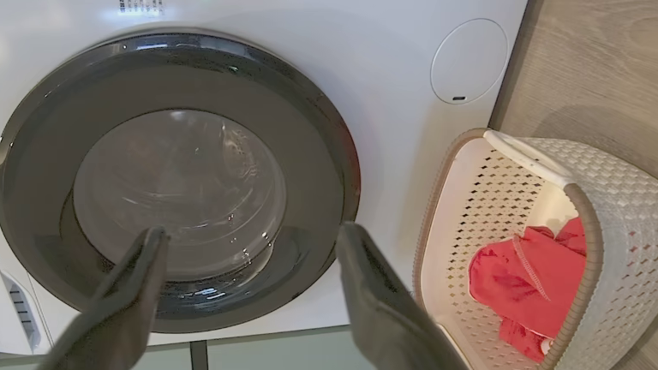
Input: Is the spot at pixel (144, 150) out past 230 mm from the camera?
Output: yes
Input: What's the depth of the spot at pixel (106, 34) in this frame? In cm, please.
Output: 42.0 cm from the camera.
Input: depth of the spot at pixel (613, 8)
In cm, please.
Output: The spot at pixel (613, 8) sits about 50.7 cm away.
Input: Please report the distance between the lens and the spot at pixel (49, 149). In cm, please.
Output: The depth is 44.1 cm.
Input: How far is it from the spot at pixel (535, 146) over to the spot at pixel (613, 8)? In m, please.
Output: That's roughly 0.203 m.
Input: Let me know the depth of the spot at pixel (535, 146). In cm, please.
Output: 44.9 cm, roughly.
